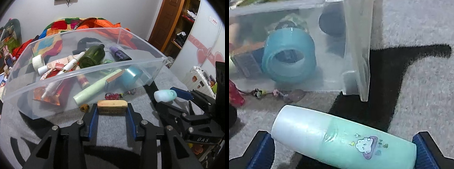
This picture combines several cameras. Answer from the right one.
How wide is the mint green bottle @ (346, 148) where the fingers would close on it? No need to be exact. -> 0.02 m.
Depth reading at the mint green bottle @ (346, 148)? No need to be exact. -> 0.11 m.
